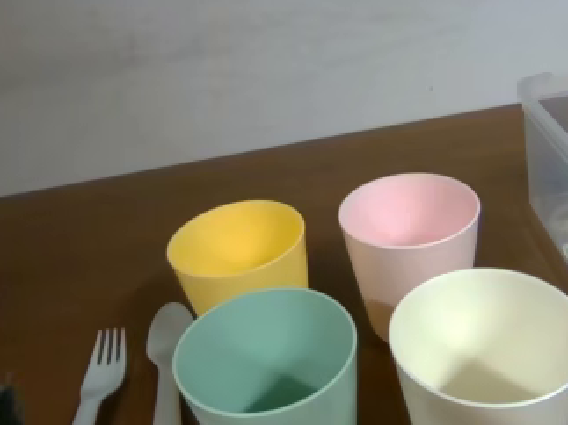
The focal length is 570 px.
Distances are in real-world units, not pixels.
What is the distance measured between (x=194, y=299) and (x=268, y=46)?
1.118ft

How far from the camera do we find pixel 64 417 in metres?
0.344

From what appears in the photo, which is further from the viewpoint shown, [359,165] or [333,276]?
[359,165]

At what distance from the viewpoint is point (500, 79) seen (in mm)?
592

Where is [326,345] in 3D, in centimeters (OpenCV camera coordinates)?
(2.0, 6.3, 27.1)

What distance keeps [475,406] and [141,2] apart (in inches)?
19.43

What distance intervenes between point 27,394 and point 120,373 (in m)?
0.062

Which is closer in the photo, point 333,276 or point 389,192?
point 389,192

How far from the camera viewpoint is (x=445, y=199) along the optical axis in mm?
329

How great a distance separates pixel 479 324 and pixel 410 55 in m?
0.384

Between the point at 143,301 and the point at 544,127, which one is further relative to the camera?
the point at 143,301

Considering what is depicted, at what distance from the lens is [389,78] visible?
591mm

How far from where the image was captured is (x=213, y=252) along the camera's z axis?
1.141ft

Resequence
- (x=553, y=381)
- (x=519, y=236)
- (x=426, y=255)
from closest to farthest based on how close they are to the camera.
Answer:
(x=553, y=381), (x=426, y=255), (x=519, y=236)

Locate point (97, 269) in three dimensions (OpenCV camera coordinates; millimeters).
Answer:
(-155, 48, 482)

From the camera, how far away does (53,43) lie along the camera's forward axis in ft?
1.880

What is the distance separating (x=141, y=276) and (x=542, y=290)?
31.4 cm

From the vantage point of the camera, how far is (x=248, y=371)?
288mm

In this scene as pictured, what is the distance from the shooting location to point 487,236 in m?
0.413

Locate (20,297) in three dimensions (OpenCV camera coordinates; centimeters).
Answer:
(-21.2, 6.9, 46.9)

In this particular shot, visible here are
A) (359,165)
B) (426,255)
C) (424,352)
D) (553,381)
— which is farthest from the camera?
(359,165)

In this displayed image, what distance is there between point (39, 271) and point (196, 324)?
292 millimetres

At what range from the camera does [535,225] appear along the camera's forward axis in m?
0.412
